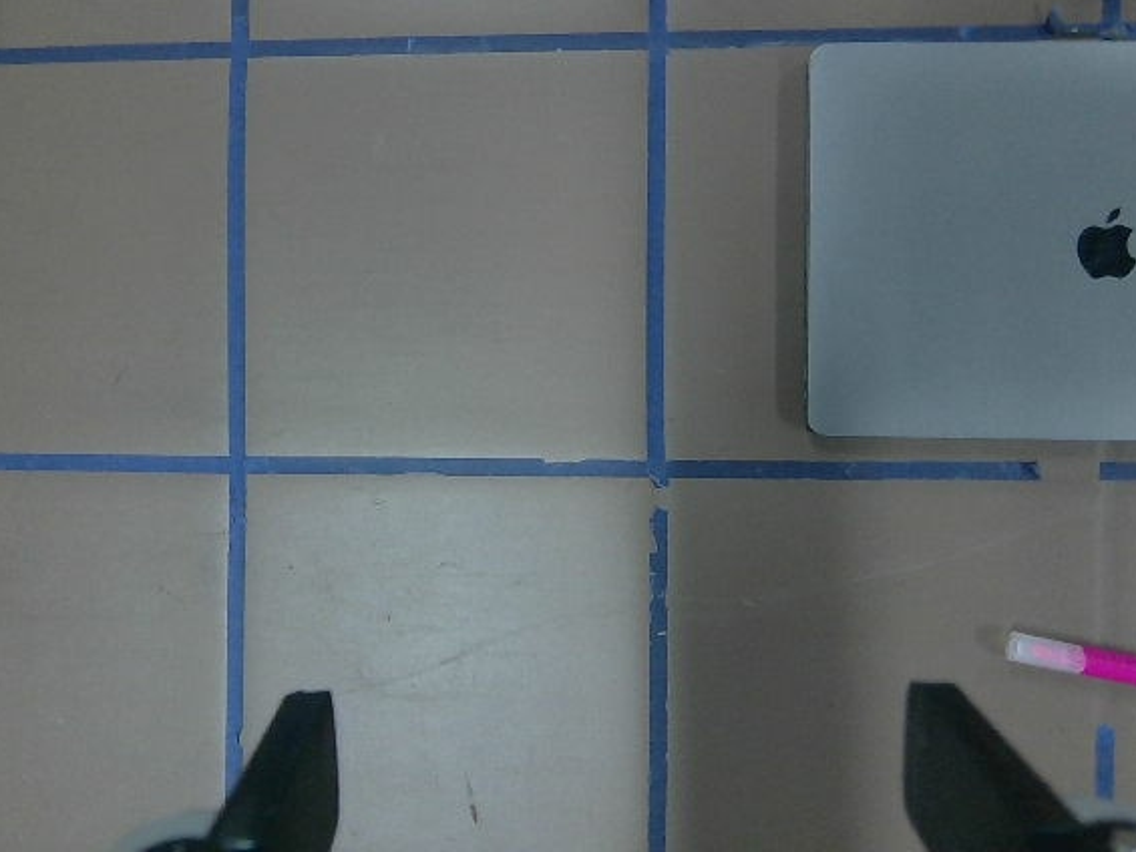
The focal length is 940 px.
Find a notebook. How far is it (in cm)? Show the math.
Position in the image: (994, 278)
Endpoints: (993, 45), (993, 437)
Apparent span = 437 - 45 = 392 px
Real span ~ 20.2 cm
Depth = focal length * real span / apparent span = 940 * 20.2 / 392 = 48.4 cm
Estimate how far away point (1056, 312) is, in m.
0.487
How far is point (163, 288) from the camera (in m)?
0.523
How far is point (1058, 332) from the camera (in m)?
0.488
